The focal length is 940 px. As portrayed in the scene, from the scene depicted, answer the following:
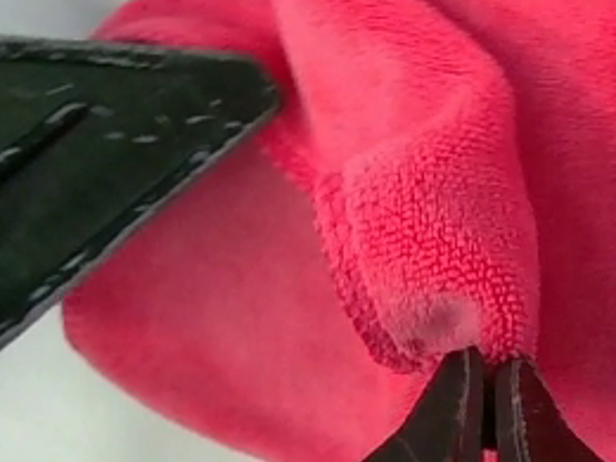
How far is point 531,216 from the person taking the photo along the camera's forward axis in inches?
6.34

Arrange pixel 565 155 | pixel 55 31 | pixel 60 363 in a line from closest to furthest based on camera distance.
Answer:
pixel 565 155, pixel 55 31, pixel 60 363

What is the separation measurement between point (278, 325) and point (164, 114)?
6.6cm

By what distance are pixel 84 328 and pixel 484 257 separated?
0.471 feet

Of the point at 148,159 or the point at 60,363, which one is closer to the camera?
the point at 148,159

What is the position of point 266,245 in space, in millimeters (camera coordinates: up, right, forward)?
(-3, -9, 227)

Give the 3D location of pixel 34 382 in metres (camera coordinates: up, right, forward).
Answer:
(-0.049, -0.086, 0.322)

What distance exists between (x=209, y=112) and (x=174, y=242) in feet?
0.218

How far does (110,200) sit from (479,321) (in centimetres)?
7.5

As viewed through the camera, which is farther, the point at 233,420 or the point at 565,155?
the point at 233,420

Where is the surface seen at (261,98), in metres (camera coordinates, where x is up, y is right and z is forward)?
(0.026, -0.008, 0.189)

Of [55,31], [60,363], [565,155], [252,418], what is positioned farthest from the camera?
[60,363]

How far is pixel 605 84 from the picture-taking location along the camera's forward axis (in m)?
0.159

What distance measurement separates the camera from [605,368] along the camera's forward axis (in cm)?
17.1

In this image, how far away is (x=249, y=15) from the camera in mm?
208

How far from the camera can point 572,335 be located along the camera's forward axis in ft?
0.570

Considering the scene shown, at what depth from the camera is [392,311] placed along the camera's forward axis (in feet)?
0.506

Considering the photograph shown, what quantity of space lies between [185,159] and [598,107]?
0.078 metres

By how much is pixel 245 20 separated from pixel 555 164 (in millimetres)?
77

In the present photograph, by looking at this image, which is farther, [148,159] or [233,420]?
[233,420]

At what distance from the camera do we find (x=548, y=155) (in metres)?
0.170

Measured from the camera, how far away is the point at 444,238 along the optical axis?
0.151m

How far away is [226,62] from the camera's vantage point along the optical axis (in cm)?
18.5
